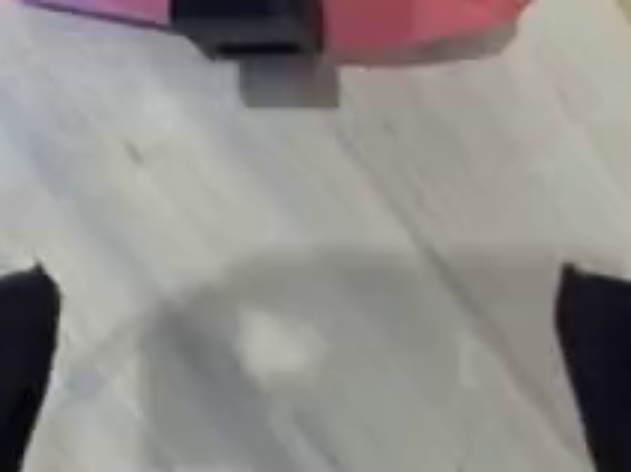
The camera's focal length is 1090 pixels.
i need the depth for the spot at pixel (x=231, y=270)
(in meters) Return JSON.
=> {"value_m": 0.484}
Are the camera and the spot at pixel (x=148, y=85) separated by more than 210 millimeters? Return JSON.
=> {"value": true}
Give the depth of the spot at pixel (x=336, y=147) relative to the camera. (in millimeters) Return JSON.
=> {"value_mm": 484}
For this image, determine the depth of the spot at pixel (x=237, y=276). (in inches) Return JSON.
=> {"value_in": 19.1}
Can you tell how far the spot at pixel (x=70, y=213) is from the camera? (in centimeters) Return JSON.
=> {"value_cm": 47.9}
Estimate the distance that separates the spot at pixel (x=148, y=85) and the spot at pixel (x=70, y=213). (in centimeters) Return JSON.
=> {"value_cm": 6.6}
